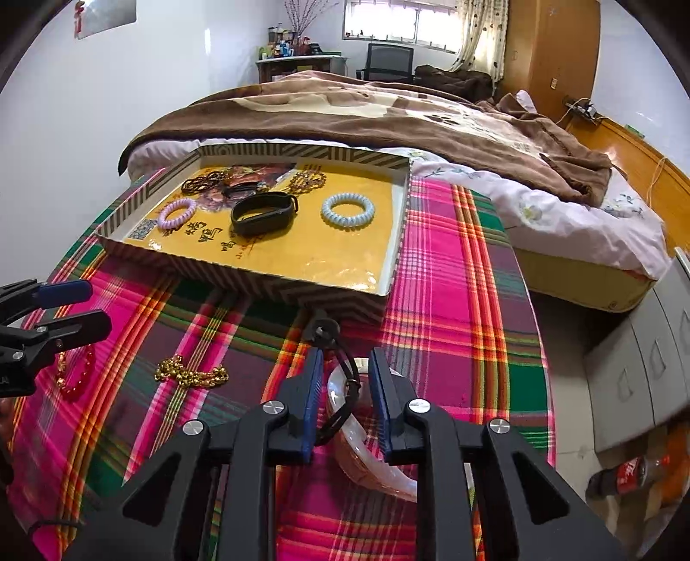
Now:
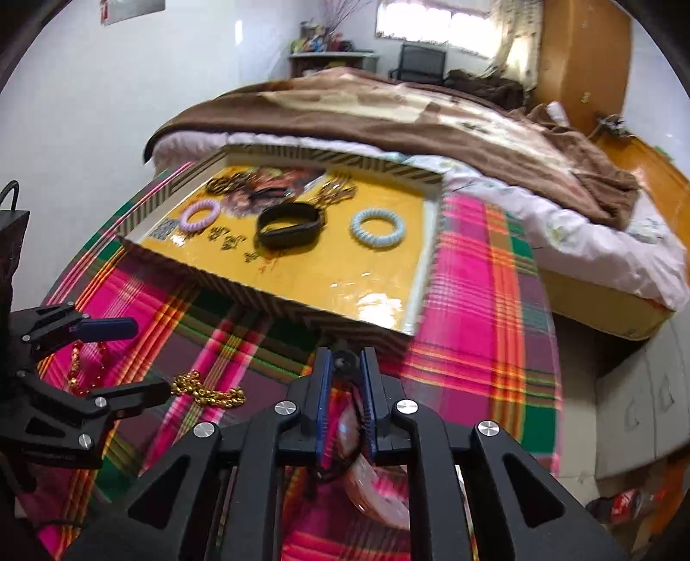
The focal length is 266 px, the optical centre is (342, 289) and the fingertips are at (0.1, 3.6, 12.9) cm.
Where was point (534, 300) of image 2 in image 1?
[508, 267]
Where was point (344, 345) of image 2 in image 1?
[322, 315]
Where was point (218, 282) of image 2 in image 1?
[197, 267]
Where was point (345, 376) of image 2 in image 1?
[326, 345]
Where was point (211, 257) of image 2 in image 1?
[189, 248]
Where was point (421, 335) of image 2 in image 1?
[397, 303]
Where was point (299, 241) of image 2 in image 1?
[273, 227]
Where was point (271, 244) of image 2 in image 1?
[247, 232]
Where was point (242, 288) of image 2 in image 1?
[220, 269]
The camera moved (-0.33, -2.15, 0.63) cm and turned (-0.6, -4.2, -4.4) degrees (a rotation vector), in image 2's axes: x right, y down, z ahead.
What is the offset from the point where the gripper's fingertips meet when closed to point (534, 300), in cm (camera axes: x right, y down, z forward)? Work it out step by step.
Same point in image 1: (508, 267)
Lens distortion: too large to triangulate
Depth ≈ 20.8 cm
Right of the camera ≈ 18.6 cm
Down from the camera ≈ 1.1 cm
From the fingertips = (right, down, depth) - fingertips = (18.6, 1.1, 20.8) - (0.1, 3.6, 12.9) = (18.5, -2.5, 7.9) cm
Between the fingers? no
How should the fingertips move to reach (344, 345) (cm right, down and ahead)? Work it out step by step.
Same point in image 1: (322, 315)
Lens distortion: small
Corrected for the turn = (322, 315) rotated by (0.6, 4.2, 4.4) degrees = (340, 311)
Parallax in y = 311 - 345 = -34 px
Pixels from centre = 311 - 289 = 22 px
Depth = (focal length · move down - pixels from centre · move ahead) / parallax = (266 · (-2.15) - 22 · 0.63) / (-34) = (-571.9 - 13.86) / (-34) = -585.76 / (-34) = 17.2 cm
Right of the camera = (x - centre x) · depth / focal length = (344 - 342) · 17.2 / 266 = 0.1 cm
Down from the camera = (y - centre y) · depth / focal length = (345 - 289) · 17.2 / 266 = 3.6 cm
From the fingertips = (right, down, depth) - fingertips = (0.1, 3.6, 17.2) - (0.1, 3.6, 12.9) = (0.0, 0.0, 4.3) cm
Between the fingers? no
